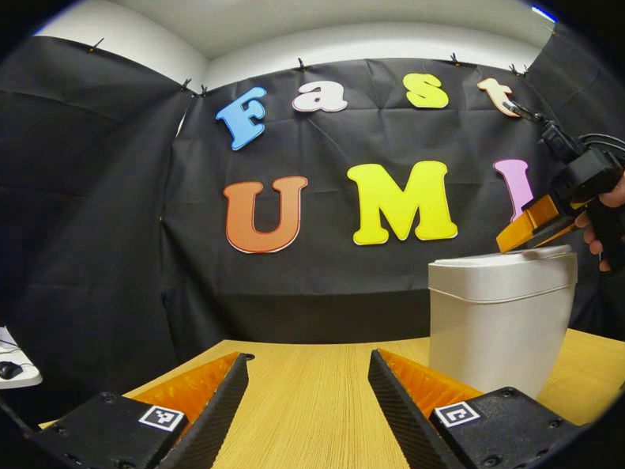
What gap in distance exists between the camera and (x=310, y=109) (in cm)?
93.3

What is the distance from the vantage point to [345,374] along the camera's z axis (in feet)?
1.597

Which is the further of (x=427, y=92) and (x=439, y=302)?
(x=427, y=92)

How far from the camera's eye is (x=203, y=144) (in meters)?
0.927

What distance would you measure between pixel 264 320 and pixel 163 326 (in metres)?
0.376

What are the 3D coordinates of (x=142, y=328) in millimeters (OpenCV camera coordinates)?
(-571, 349, 651)

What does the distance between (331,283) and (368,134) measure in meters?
0.641

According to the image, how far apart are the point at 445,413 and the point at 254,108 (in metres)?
1.173

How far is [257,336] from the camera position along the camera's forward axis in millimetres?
794

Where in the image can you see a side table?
(5, 360)

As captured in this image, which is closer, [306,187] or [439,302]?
[439,302]

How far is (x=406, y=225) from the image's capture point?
2.682ft

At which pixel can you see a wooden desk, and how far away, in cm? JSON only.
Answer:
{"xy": [313, 428], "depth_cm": 28.4}

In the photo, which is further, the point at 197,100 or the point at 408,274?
the point at 197,100

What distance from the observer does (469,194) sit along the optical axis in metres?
0.780

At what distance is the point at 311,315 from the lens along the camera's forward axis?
77.4 centimetres

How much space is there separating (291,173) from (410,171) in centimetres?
43.4

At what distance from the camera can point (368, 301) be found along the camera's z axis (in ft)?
2.475

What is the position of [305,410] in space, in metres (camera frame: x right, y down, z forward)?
(-0.012, 0.347, 0.342)

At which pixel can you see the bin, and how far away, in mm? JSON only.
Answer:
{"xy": [501, 320], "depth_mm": 208}
